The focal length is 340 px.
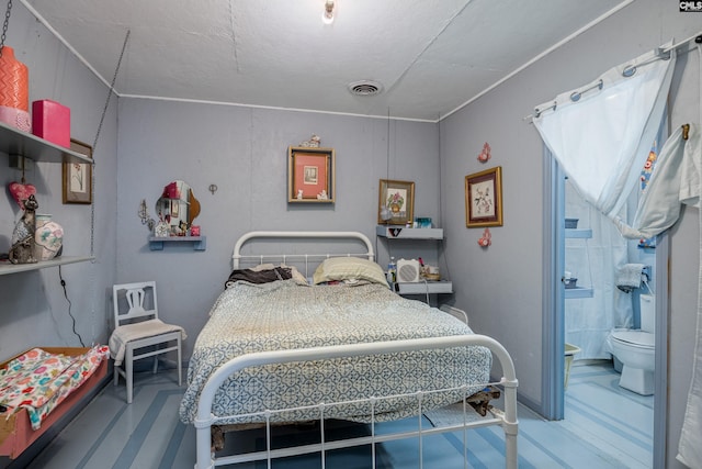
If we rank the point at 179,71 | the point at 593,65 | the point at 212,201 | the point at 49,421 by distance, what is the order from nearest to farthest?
the point at 49,421
the point at 593,65
the point at 179,71
the point at 212,201

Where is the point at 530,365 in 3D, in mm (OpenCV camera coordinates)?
(1366, 994, 2576)

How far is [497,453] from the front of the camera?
201 centimetres

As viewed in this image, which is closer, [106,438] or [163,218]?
[106,438]

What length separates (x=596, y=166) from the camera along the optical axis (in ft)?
6.70

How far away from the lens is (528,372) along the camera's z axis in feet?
8.51

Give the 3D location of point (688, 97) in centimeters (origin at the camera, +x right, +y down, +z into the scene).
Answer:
(160, -65, 161)

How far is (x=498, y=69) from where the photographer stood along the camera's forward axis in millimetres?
2680

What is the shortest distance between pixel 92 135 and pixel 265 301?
6.44ft

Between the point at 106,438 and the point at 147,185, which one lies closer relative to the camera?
the point at 106,438

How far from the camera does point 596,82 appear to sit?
1986 millimetres

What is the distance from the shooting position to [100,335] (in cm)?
290

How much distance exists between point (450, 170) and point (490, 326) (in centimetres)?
167

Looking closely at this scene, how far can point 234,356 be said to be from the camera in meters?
1.43

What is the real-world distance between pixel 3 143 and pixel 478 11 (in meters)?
2.58

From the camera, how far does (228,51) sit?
2.41 meters

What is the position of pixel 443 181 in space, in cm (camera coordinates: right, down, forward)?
(105, -60, 383)

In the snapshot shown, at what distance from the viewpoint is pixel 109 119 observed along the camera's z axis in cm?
300

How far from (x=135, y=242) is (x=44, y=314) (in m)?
1.14

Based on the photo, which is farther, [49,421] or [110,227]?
[110,227]

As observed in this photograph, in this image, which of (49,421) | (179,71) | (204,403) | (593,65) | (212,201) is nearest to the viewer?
(204,403)

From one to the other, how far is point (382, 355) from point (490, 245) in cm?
188

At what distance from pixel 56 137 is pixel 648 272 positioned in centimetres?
479
